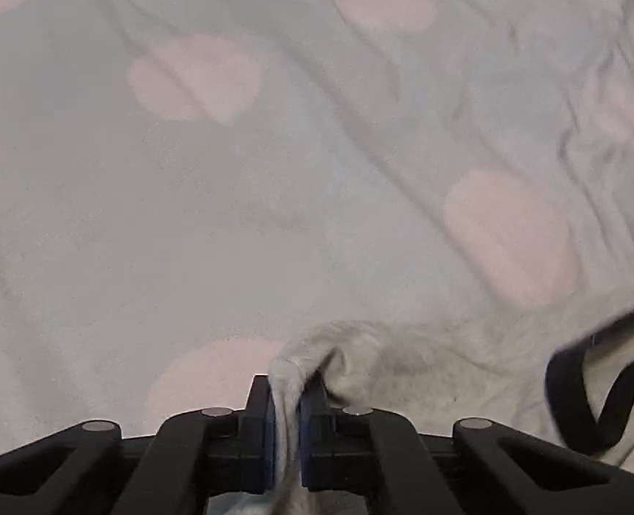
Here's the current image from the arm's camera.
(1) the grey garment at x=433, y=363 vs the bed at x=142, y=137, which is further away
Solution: bed
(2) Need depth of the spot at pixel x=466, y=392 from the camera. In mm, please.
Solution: 163
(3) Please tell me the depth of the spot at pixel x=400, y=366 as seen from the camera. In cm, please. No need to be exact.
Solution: 16
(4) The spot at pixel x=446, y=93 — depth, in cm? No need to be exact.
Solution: 26
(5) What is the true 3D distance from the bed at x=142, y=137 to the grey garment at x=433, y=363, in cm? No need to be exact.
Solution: 15
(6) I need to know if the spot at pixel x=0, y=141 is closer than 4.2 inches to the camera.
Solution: No.
